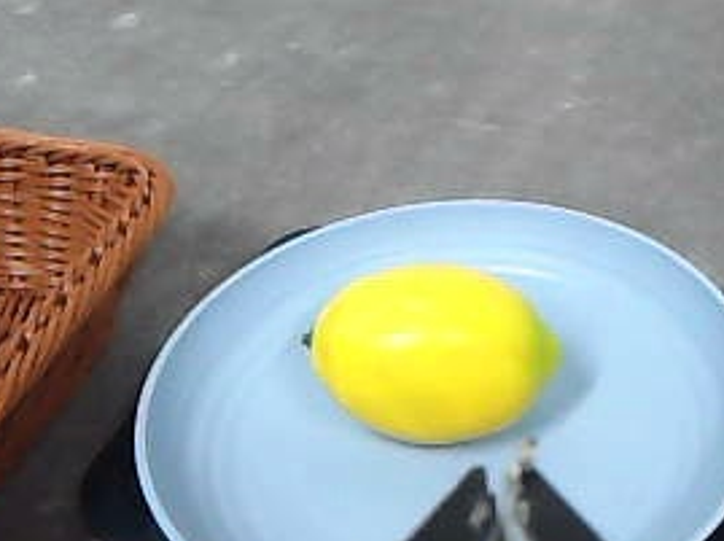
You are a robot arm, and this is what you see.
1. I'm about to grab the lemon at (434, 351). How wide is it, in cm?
Best guess: 6.4 cm.
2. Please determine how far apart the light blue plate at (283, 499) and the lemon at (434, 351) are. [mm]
69 mm
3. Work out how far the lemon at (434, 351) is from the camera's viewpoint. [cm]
The lemon at (434, 351) sits about 36.2 cm away.
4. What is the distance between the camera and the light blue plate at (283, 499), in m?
The camera is 0.377 m from the light blue plate at (283, 499).
